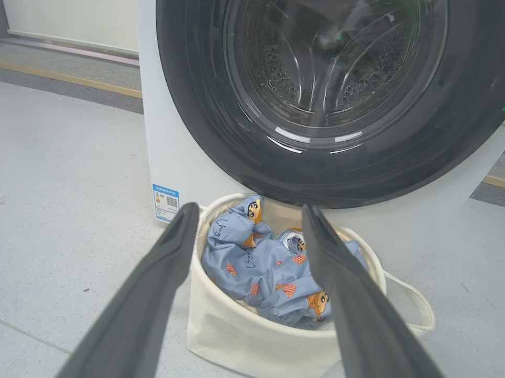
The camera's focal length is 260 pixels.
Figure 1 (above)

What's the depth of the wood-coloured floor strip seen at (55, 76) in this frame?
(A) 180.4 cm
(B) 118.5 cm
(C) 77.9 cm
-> B
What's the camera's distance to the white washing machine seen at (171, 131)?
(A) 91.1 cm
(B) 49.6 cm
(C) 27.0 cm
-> B
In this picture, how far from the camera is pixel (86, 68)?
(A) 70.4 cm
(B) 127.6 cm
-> B
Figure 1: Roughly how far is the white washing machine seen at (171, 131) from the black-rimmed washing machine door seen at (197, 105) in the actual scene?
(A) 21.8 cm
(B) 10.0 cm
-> B
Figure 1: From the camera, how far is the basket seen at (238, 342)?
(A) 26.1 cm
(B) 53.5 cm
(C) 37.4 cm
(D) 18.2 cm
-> C
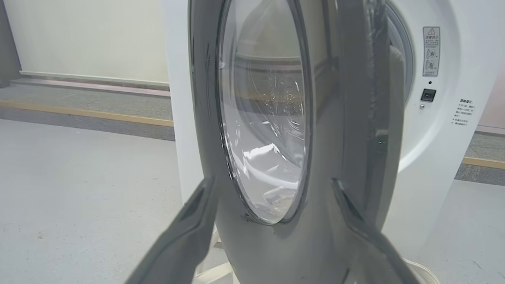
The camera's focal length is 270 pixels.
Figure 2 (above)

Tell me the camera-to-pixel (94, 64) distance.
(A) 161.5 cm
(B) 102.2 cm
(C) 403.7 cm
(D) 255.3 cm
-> A
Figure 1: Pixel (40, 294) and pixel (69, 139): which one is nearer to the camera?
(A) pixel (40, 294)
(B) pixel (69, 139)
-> A
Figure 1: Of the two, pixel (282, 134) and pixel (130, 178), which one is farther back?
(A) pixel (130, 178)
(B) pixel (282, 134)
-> A
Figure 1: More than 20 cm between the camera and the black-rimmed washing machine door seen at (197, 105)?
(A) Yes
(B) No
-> A
